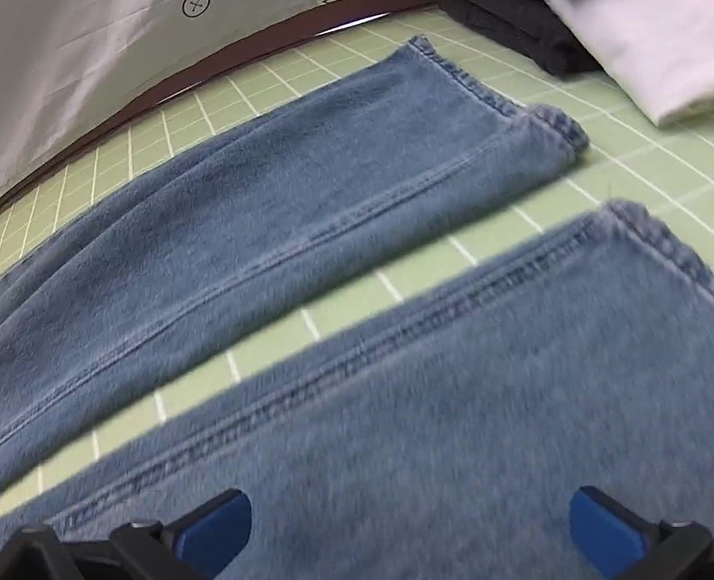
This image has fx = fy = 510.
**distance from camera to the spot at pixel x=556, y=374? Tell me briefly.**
Around 16.6 centimeters.

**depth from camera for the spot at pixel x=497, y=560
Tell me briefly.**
Around 12.8 centimeters.

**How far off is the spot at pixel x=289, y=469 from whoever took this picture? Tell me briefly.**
The spot at pixel x=289, y=469 sits about 16.5 centimeters away.

